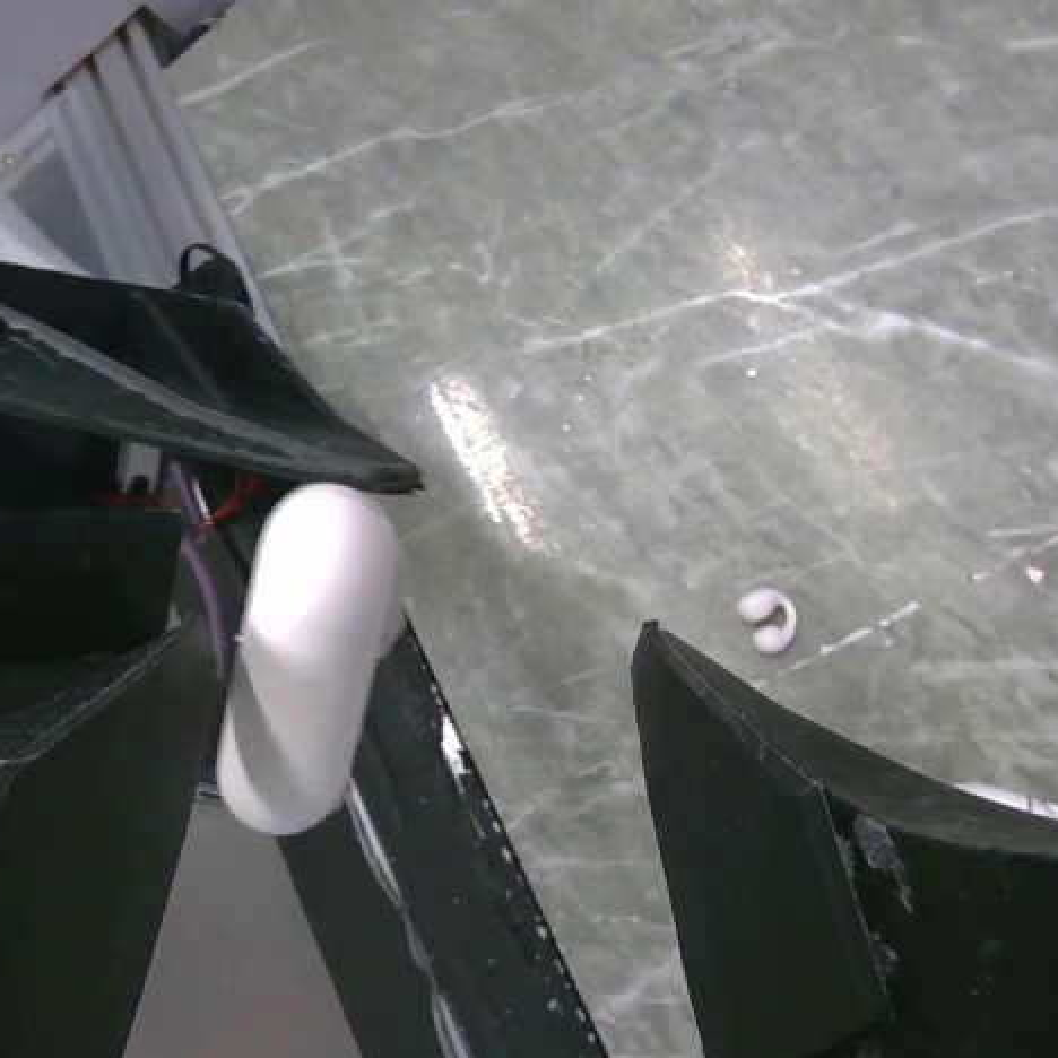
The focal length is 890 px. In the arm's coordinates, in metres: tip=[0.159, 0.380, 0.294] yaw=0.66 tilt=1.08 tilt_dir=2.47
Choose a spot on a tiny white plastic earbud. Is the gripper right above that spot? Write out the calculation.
Tiny white plastic earbud: at (767, 609)
Going straight down, the gripper lands at: (689, 668)
Error right in the picture: about 0.035 m
Error up in the picture: about 0.026 m
Picture right, in the arm's axes = (cos(yaw), sin(yaw)) = (cos(0.66), sin(0.66)) = (0.790, 0.613)
Picture up, in the arm's axes = (-sin(yaw), cos(yaw)) = (-0.613, 0.790)
Move = error right * picture right + error up * picture up = 0.035 * (0.790, 0.613) + 0.026 * (-0.613, 0.790) = (0.012, 0.042) m
Target = tip + move = (0.159, 0.380) + (0.012, 0.042) = (0.171, 0.422) m
Distance to move = sqrt(0.012^2 + 0.042^2) = 0.044 m
Lined up (within 0.02 m)? 0.044 >= 0.02, so no
